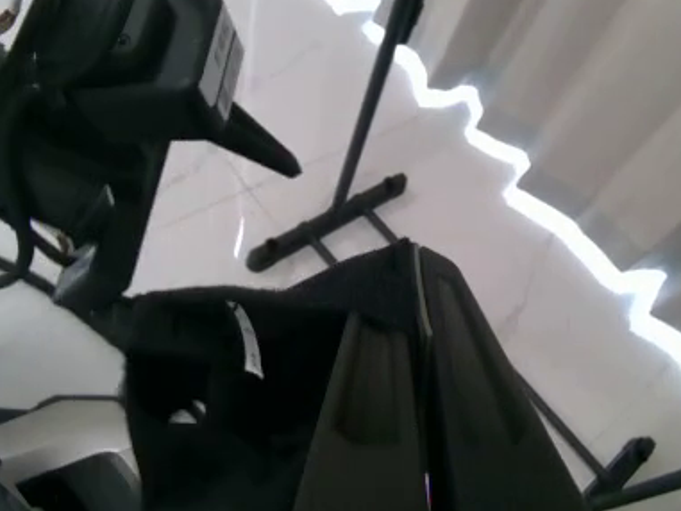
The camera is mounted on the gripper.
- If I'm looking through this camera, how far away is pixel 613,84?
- 1.082 metres
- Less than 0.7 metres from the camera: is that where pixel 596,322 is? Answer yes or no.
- no
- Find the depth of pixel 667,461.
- 1.062 metres
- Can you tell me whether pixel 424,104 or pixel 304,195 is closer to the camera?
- pixel 304,195
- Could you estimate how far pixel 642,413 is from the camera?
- 1.106 metres
